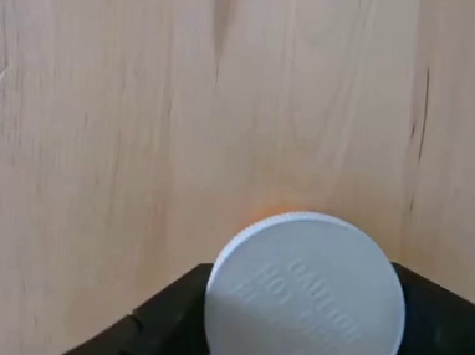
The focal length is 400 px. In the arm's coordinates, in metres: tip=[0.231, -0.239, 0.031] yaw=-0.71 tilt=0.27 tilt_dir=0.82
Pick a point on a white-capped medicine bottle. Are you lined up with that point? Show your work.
White-capped medicine bottle: at (304, 312)
Going straight down, the gripper lands at: (300, 284)
Offset right in the picture ≈ -0.001 m
Offset up in the picture ≈ 0.000 m
Picture right, in the arm's axes = (cos(yaw), sin(yaw)) = (cos(-0.71), sin(-0.71)) = (0.758, -0.652)
Picture up, in the arm's axes = (-sin(yaw), cos(yaw)) = (0.652, 0.758)
Move = offset right · picture right + offset up · picture up = -0.001 · (0.758, -0.652) + 0.000 · (0.652, 0.758) = (-0.001, 0.001) m
Target = tip + move = (0.231, -0.239) + (-0.001, 0.001) = (0.230, -0.238) m
Distance to move = √((-0.001)² + 0.001²) = 0.001 m
Lined up (within 0.02 m)? 0.001 < 0.02, so yes
